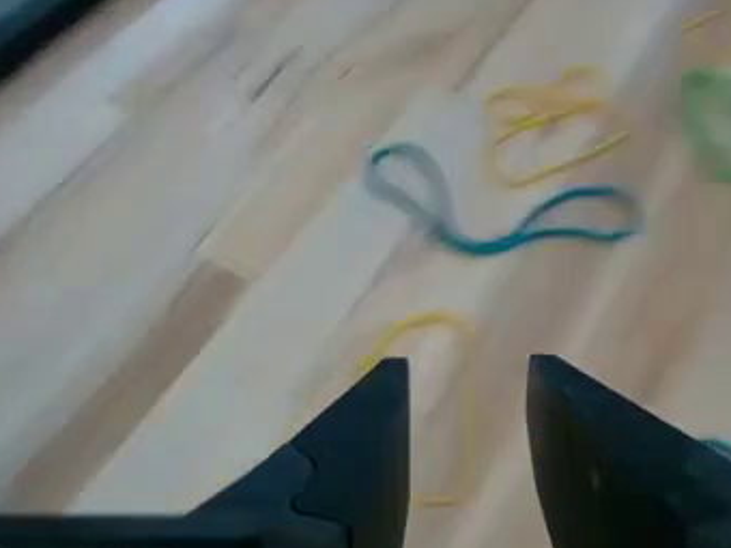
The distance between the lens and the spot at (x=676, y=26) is 38.1 cm.
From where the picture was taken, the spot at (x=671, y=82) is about 35.6 cm away.
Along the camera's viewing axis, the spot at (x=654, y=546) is 6.4 cm out.
